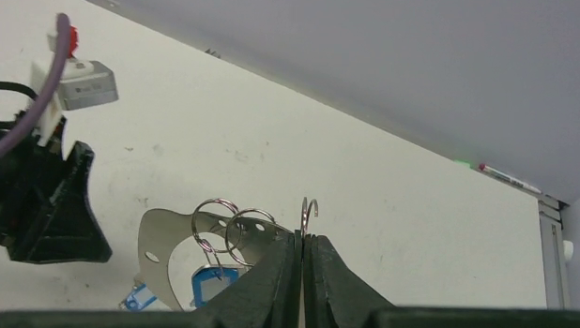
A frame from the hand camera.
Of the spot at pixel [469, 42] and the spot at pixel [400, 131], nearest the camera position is the spot at pixel [469, 42].
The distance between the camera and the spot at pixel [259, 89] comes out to 0.762 m.
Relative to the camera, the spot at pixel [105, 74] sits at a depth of 0.321 m.
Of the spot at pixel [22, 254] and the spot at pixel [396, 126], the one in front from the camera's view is the spot at pixel [22, 254].
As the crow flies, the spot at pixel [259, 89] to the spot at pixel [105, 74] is 0.454 m.
